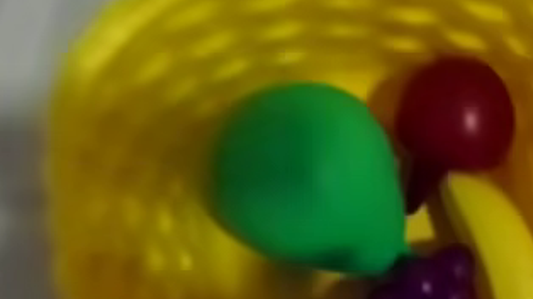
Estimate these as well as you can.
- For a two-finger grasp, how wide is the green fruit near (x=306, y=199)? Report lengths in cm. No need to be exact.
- 7 cm
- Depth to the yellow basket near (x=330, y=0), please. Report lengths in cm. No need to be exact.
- 23 cm
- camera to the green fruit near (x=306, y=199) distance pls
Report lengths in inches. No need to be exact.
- 9 in
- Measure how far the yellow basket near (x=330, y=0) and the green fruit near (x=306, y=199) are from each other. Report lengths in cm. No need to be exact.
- 7 cm
